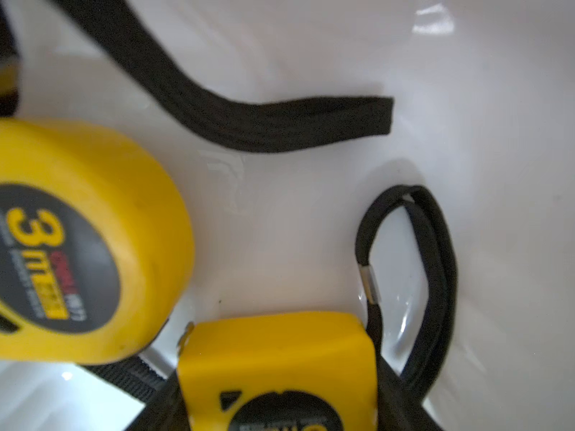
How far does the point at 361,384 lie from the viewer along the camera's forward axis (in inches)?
2.71

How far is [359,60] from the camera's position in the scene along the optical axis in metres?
0.06

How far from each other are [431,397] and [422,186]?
0.310 ft

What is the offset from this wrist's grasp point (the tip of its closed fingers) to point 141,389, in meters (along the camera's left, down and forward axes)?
(0.058, 0.012, 0.001)

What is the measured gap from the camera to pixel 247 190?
7.4 centimetres

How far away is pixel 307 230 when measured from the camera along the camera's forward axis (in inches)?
3.09

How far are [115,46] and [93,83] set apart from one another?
10 millimetres

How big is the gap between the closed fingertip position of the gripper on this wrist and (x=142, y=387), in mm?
58

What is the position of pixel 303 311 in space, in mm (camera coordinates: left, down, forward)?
(-6, 33, 88)

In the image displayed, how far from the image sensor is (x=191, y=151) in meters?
0.07

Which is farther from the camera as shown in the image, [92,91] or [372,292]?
[372,292]

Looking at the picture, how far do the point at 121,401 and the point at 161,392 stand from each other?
0.185 ft

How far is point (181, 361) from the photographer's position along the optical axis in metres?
0.07

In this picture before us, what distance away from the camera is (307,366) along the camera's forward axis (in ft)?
0.22

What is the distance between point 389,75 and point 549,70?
0.140 feet

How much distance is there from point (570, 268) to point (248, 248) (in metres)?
0.12

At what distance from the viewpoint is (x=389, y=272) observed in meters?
0.09

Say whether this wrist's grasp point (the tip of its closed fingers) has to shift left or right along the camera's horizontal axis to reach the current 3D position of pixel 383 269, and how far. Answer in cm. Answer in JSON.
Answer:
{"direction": "right", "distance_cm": 3.5}

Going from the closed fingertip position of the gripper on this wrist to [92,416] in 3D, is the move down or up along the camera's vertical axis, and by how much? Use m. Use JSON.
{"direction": "down", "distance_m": 0.028}

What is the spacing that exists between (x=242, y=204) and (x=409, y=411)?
6.9cm

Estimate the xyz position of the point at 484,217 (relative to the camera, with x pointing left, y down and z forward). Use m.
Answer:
(-0.065, 0.001, 0.081)

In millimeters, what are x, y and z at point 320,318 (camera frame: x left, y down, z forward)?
(-11, 33, 82)

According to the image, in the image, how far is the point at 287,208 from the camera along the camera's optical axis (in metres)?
0.08

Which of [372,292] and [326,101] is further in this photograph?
[372,292]
